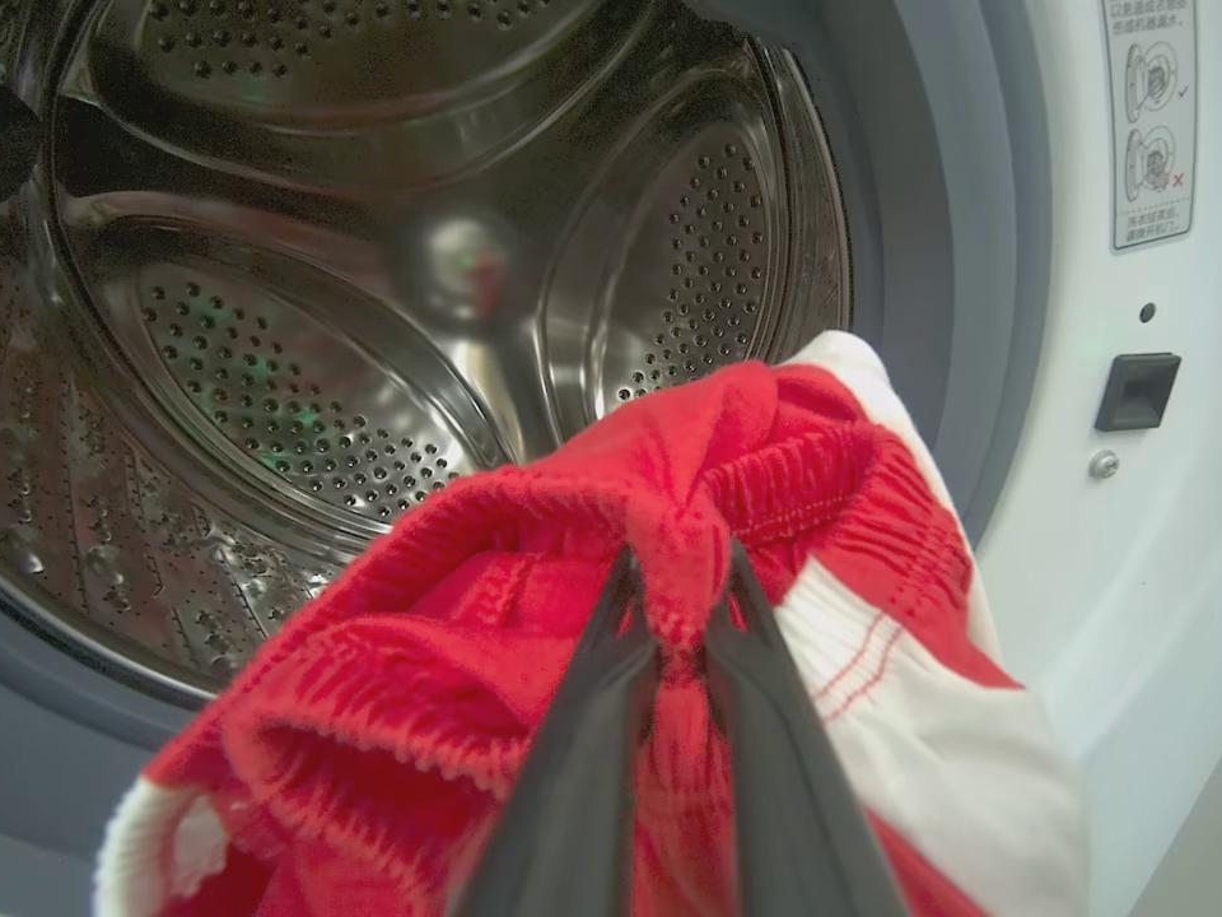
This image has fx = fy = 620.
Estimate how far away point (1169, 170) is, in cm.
14.7
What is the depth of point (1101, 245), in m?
0.15
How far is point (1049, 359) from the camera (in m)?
0.16
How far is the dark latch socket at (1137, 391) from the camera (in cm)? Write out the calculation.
Real span ≈ 2.3 cm
Edge pixels: (1126, 431), (1148, 352)
Apparent span = √((1148 − 1126)² + (431 − 352)²) = 82 px
Depth = focal length × real span ÷ apparent span = 620 × 2.3 ÷ 82 = 17.4 cm
